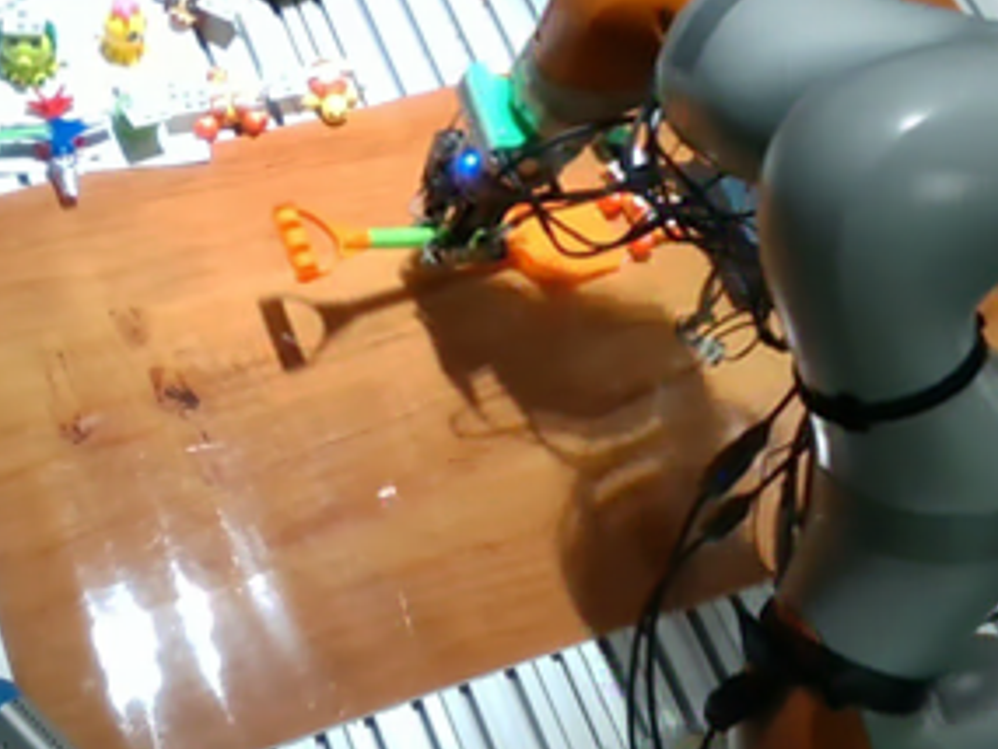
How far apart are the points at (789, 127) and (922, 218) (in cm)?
8.9
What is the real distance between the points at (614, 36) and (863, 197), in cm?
39.1
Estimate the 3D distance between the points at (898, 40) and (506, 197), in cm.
48.4
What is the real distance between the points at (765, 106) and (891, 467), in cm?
23.2
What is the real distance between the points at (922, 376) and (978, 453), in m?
0.061
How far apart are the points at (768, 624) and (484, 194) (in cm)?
51.8
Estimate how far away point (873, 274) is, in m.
0.811
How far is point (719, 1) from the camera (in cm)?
100.3
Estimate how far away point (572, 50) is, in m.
1.186
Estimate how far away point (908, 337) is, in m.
0.829
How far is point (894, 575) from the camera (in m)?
0.909
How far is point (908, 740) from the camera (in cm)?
93.8
